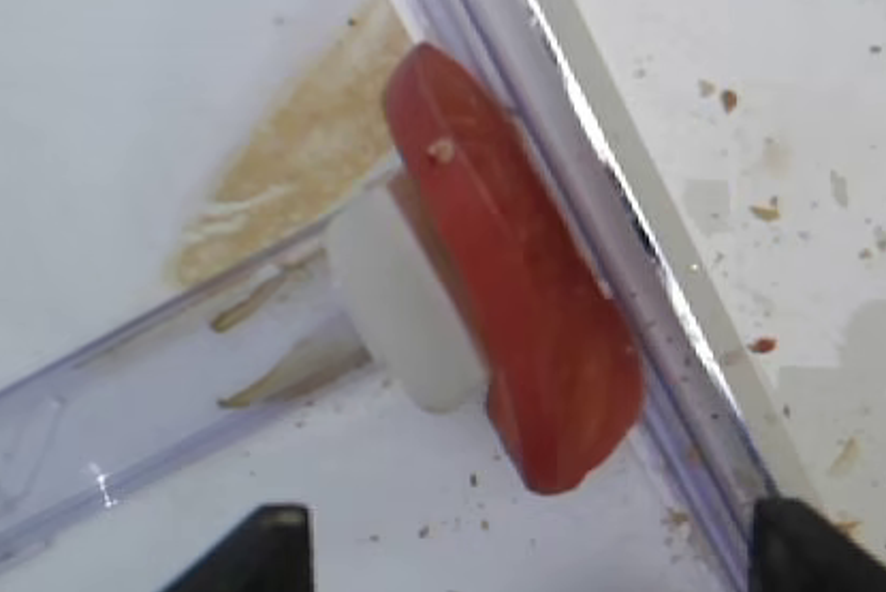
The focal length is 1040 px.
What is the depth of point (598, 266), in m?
0.227
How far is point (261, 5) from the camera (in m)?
0.214
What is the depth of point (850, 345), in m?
0.234
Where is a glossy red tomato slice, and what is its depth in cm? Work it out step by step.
Position in the image: (558, 347)
Edges: (450, 57), (593, 467)
Apparent span = √((593 − 450)² + (467 − 57)²) = 434 px
True span ≈ 8.2 cm
Distance = focal length × true span / apparent span = 1040 × 8.2 / 434 = 19.6 cm
